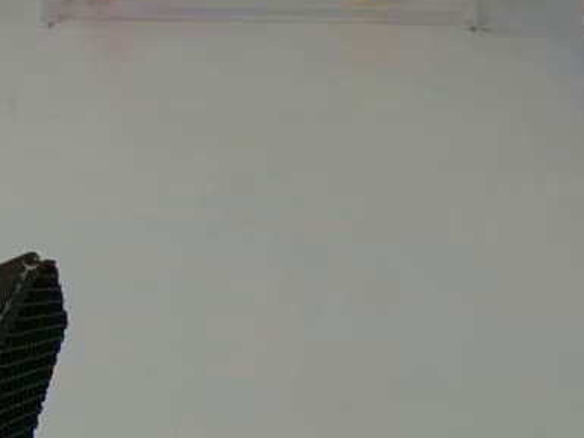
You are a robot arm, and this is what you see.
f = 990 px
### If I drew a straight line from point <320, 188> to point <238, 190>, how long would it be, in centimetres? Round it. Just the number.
3

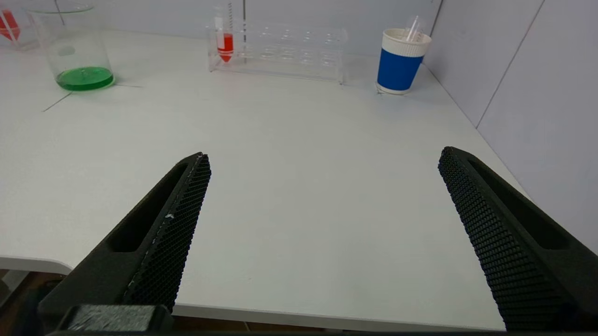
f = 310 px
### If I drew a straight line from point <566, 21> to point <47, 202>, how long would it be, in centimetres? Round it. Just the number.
53

